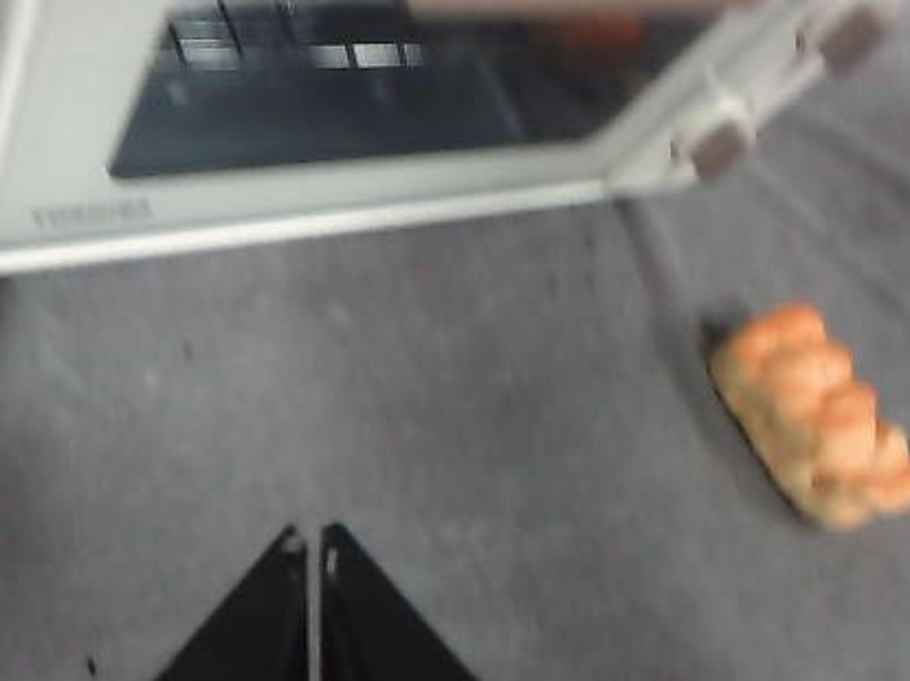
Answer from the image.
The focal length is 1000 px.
sideways offset of the bread from fingertips	right by 226 millimeters
